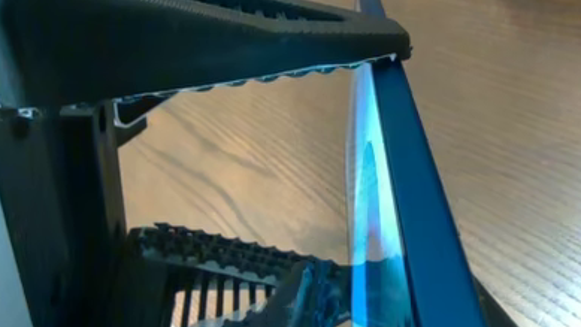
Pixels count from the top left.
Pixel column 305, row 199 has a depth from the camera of 40.6 centimetres.
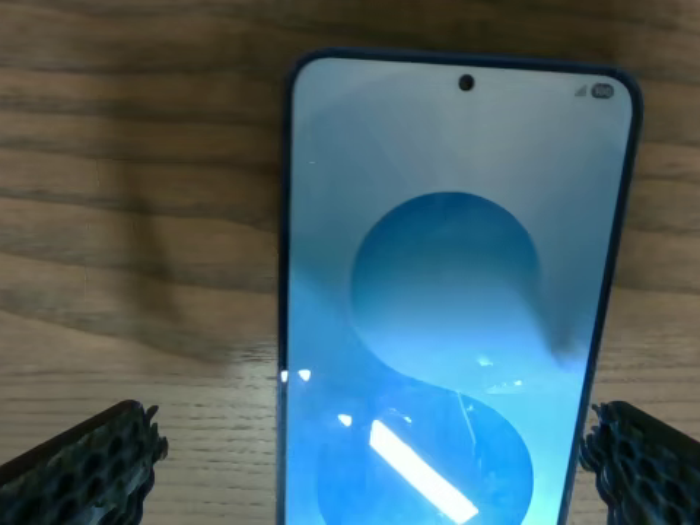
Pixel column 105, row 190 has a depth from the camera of 11.0 centimetres.
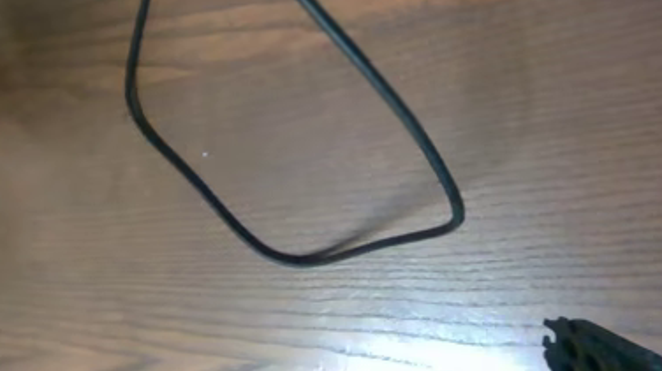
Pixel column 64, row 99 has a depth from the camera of 37.4 centimetres.
